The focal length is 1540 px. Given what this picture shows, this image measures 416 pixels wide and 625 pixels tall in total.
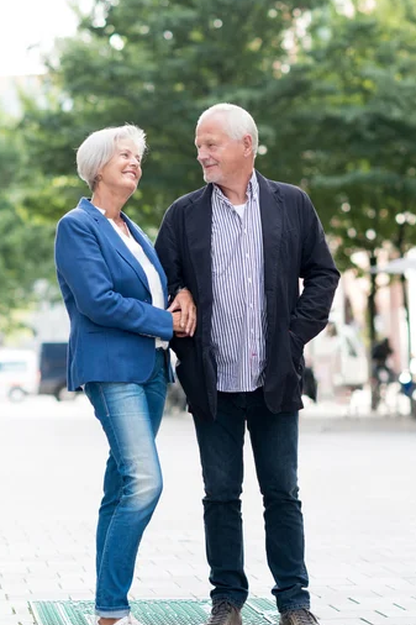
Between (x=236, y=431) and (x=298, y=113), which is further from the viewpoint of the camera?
(x=298, y=113)

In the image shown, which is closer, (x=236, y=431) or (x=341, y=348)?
(x=236, y=431)

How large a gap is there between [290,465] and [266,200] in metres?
0.99

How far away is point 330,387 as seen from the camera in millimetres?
33023

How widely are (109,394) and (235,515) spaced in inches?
29.3

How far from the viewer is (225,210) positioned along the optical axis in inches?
229

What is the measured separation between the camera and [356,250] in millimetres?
29294

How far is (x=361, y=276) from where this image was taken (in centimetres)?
2926

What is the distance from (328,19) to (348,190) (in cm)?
333

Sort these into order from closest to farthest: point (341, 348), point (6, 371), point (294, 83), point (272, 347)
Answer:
point (272, 347)
point (294, 83)
point (341, 348)
point (6, 371)

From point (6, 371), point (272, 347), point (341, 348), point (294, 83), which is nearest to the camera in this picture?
point (272, 347)

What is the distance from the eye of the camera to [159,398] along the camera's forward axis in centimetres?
554

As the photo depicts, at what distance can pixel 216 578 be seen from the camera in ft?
19.0

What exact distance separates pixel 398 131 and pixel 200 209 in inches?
774

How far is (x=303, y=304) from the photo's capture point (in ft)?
18.9

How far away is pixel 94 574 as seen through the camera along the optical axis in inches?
289

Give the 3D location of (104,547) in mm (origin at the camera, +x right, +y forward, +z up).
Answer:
(-370, 5469, -839)

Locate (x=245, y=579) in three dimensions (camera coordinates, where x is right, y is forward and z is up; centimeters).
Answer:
(14, 582, -102)

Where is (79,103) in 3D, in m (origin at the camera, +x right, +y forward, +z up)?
(-2.25, 26.96, 3.67)

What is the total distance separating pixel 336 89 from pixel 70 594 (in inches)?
775

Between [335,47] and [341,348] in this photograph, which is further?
[341,348]

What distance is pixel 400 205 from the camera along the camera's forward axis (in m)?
27.1

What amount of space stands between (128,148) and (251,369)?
93 centimetres
